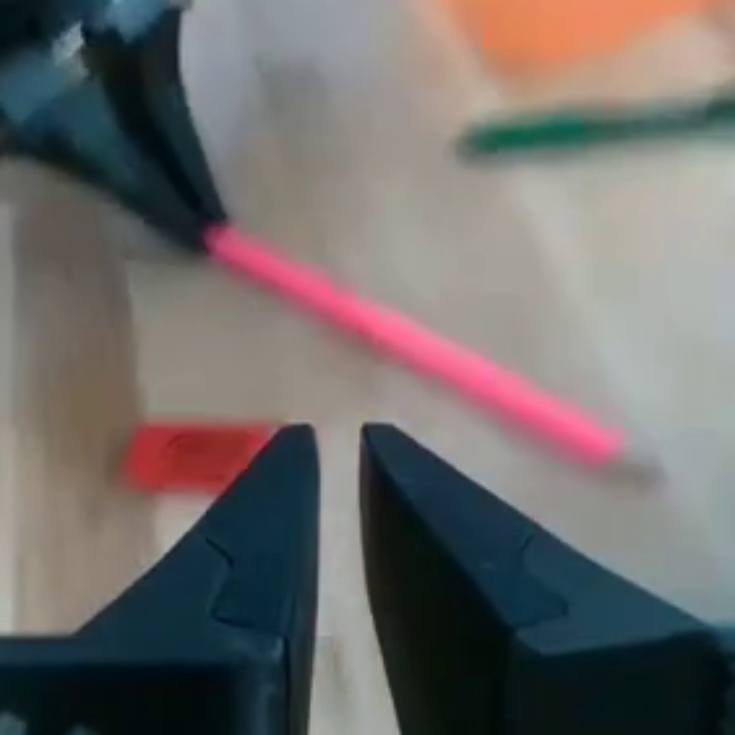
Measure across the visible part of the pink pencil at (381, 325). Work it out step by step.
Physical size ≈ 14.7 cm
Edges: (211, 232), (620, 457)
Size in pixels = √((620 − 211)² + (457 − 232)²) = 467 px
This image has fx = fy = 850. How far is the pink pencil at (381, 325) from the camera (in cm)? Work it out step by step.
Distance from the camera = focal length × physical size / size in pixels = 850 × 14.7 / 467 = 26.8 cm
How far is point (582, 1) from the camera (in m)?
0.293
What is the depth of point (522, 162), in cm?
28.2
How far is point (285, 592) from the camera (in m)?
0.064
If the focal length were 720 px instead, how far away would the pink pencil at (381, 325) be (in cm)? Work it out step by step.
Distance from the camera = focal length × physical size / size in pixels = 720 × 14.7 / 467 = 22.7 cm
